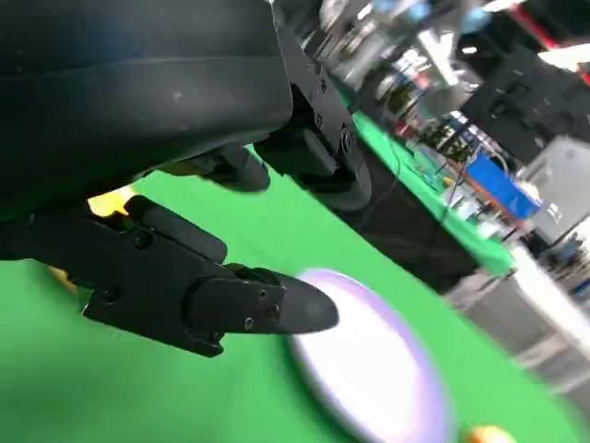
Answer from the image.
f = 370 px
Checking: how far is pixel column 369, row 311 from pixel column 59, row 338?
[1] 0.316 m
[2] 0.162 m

[1] 0.316 m

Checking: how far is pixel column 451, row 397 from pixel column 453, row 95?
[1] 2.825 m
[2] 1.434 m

[2] 1.434 m

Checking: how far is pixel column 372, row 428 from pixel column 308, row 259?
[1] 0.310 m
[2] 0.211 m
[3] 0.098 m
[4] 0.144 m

[2] 0.211 m

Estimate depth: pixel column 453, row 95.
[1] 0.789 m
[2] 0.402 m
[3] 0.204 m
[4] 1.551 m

[4] 1.551 m

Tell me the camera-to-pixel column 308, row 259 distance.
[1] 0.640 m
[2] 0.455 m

[2] 0.455 m

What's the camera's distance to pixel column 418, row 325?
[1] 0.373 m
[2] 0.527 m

[2] 0.527 m

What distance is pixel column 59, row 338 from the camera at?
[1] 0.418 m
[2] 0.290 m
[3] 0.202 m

[3] 0.202 m

